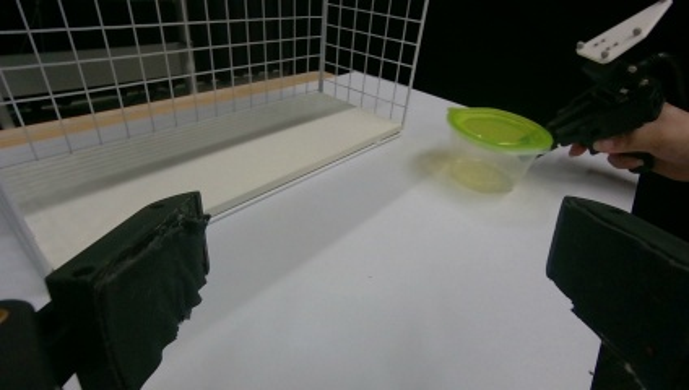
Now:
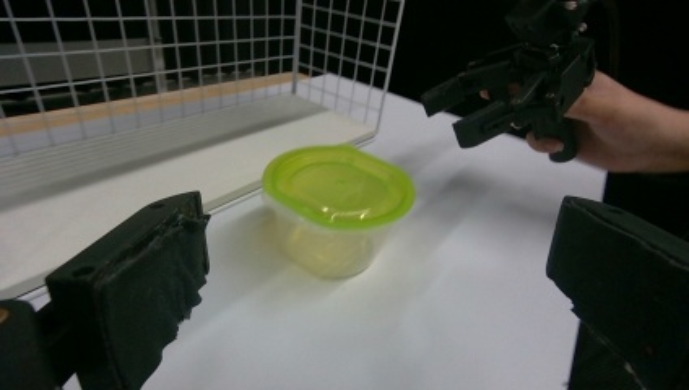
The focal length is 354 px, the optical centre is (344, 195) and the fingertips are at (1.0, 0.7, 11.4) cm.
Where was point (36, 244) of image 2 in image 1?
[90, 232]
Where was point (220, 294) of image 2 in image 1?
[239, 290]
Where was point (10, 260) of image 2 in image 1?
[70, 246]
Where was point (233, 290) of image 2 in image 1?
[253, 285]
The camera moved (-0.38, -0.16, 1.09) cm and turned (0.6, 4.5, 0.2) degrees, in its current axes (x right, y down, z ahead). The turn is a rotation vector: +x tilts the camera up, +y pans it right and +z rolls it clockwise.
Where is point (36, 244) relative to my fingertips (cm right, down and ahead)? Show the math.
Match in image 1: (90, 232)
Lens distortion: small
With the camera's turn undone = (90, 232) rotated by (-0.6, -4.5, -0.2) degrees = (45, 239)
Parallax in x = 45 - 36 = 9 px, too small to triangulate
Estimated depth ≈ 22.3 cm
Right of the camera ≈ -19.6 cm
Down from the camera ≈ 3.1 cm
From the fingertips = (right, down, depth) - fingertips = (-19.6, 3.1, 22.3) - (1.0, 0.7, 11.4) = (-20.6, 2.4, 10.9) cm
Is that point where the fingertips would close? no
